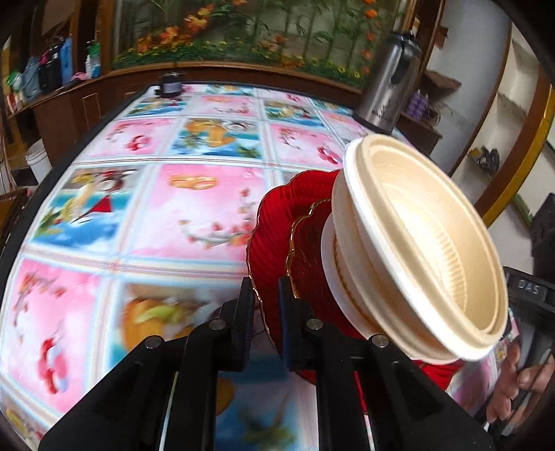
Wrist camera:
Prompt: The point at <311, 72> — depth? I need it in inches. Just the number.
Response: 40.8

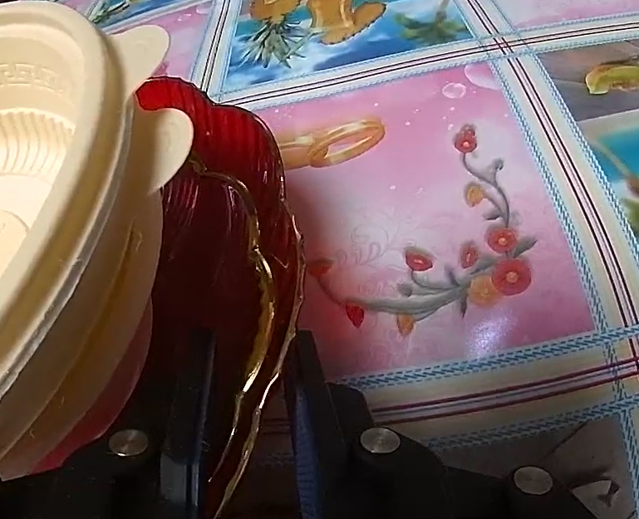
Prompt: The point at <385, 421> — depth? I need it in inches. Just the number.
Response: 5.1

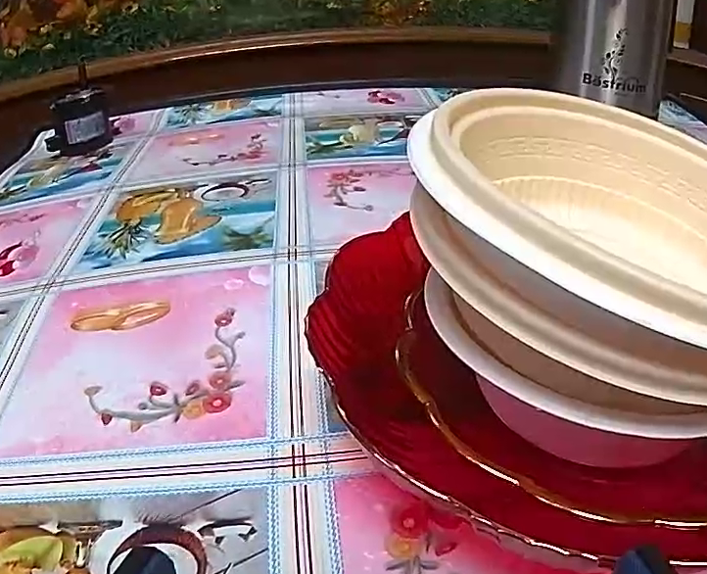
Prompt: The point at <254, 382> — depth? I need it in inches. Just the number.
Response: 9.7

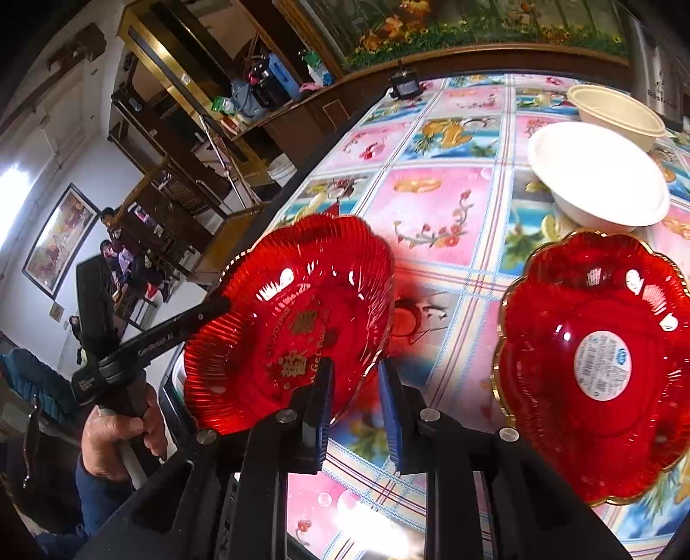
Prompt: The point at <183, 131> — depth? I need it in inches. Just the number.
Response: 124.4

